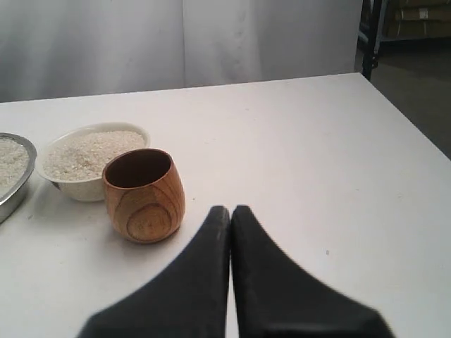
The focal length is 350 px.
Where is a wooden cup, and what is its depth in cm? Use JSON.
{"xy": [144, 195], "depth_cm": 30.9}
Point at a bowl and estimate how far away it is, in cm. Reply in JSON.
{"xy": [85, 190], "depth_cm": 37.0}
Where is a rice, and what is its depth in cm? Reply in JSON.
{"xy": [80, 158], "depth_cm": 37.2}
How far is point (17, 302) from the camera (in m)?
0.299
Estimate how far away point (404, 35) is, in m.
2.342
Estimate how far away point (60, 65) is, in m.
0.826
